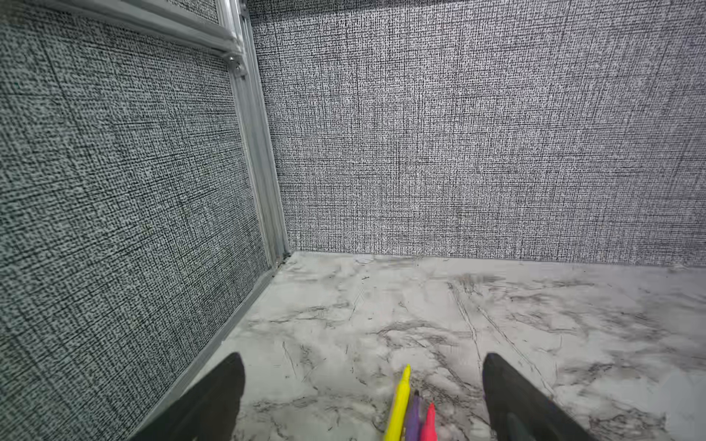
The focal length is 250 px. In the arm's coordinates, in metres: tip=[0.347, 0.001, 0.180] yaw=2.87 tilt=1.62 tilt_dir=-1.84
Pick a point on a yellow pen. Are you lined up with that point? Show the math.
Yellow pen: pixel (399, 405)
Spot straight below the gripper: below the image
Error right in the image: about 0.031 m
Error up in the image: about 0.091 m
Image right, in the arm's axes = (cos(yaw), sin(yaw)) = (cos(2.87), sin(2.87)) = (-0.963, 0.268)
Image up, in the arm's axes = (-sin(yaw), cos(yaw)) = (-0.268, -0.963)
Move = error right * image right + error up * image up = 0.031 * (-0.963, 0.268) + 0.091 * (-0.268, -0.963) = (-0.054, -0.079) m
New position = tip + move = (0.347, 0.001) + (-0.054, -0.079) = (0.293, -0.078) m
Distance to move = sqrt((-0.054)^2 + (-0.079)^2) = 0.096 m
Lined up (within 0.02 m)? 0.096 >= 0.02, so no
